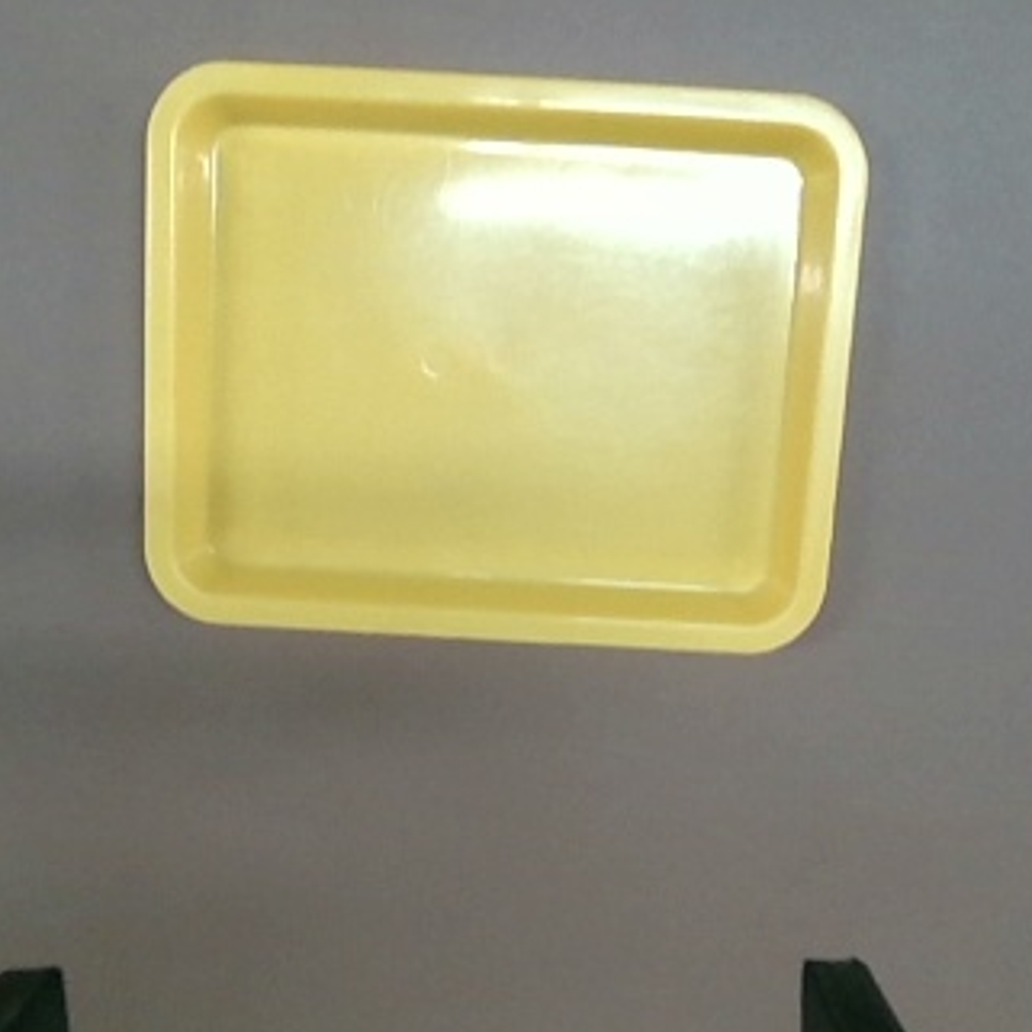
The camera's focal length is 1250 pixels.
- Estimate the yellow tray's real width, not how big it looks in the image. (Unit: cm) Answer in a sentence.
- Width-wise, the yellow tray comes in at 33.2 centimeters.
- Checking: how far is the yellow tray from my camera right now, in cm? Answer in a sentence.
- In this image, the depth of the yellow tray is roughly 61.4 centimeters.
